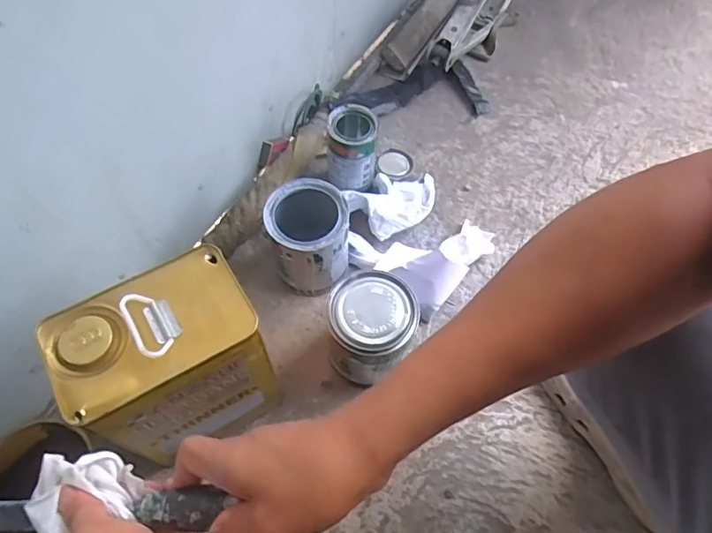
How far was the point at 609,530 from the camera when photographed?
1.990ft

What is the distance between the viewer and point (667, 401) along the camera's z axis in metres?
0.33

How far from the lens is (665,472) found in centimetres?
36.6

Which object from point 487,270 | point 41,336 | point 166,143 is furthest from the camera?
point 487,270

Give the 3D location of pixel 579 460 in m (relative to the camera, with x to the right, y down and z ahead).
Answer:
(0.278, 0.242, 0.645)

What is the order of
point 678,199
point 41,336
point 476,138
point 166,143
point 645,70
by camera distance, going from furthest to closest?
point 645,70 > point 476,138 > point 166,143 > point 41,336 > point 678,199

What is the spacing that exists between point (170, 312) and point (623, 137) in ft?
2.68

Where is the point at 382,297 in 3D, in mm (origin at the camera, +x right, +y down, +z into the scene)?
(30, 36, 593)

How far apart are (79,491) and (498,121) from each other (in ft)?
2.72

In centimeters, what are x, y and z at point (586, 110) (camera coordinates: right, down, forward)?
(41.8, -28.3, 94.0)

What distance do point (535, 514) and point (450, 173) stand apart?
507mm

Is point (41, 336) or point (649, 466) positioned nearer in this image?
point (649, 466)

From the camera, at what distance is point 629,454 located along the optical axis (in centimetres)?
37.9

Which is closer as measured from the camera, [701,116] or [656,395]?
[656,395]

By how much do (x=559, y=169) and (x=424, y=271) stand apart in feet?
1.19

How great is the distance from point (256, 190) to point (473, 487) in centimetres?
49.5

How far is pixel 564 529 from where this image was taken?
1.988 feet

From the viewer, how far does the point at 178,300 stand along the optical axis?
459 mm

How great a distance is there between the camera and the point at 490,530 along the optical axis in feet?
1.98

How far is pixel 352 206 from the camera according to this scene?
2.520ft

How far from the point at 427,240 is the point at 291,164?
241mm

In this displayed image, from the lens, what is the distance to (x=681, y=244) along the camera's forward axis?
0.775 feet

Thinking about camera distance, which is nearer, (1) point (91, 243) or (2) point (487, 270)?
(1) point (91, 243)
